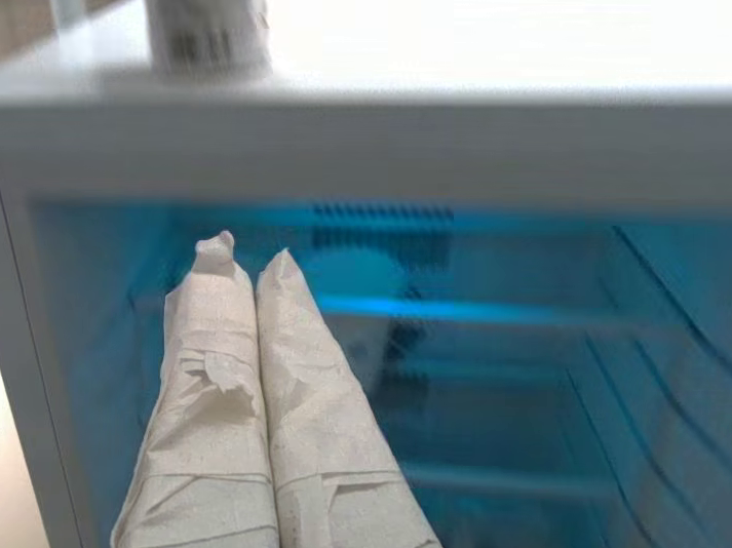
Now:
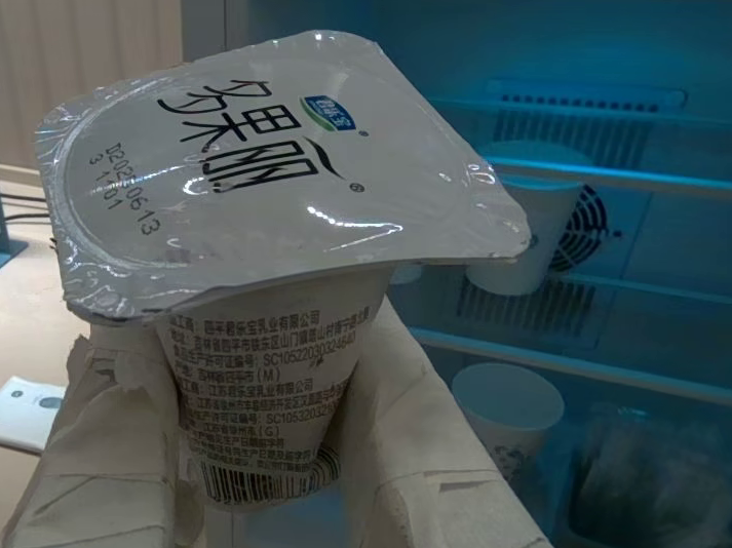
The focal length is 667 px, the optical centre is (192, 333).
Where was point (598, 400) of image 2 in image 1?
[441, 493]
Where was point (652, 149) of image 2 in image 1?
[454, 248]
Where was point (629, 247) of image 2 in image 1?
[450, 333]
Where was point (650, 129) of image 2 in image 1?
[449, 232]
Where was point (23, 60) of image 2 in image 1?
out of view
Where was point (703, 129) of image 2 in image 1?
[494, 230]
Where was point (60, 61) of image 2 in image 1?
out of view
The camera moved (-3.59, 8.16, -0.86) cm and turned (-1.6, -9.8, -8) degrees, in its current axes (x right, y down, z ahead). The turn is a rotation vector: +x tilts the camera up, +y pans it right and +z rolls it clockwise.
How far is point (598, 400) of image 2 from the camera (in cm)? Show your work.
Same point in image 1: (441, 493)
Lens distortion: small
With the camera's turn undone = (441, 493) rotated by (1.6, 9.8, 8) degrees = (552, 529)
Shift in y = 529 − 400 = 129 px
Pixels from centre = 529 − 333 = 196 px
Depth = (focal length × move down − pixels from centre × move ahead) / shift = (667 × 8.16 − 196 × (-0.86)) / 129 = (5442.72 − (-168.56)) / 129 = 5611.28 / 129 = 43.5 cm
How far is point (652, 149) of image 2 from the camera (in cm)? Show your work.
Same point in image 1: (454, 248)
Lens distortion: small
With the camera's turn undone = (454, 248) rotated by (1.6, 9.8, 8) degrees = (610, 270)
Shift in y = 270 − 149 = 121 px
Pixels from centre = 270 − 333 = -63 px
Depth = (focal length × move down − pixels from centre × move ahead) / shift = (667 × 8.16 − (-63) × (-0.86)) / 121 = (5442.72 − 54.18) / 121 = 5388.54 / 121 = 44.5 cm
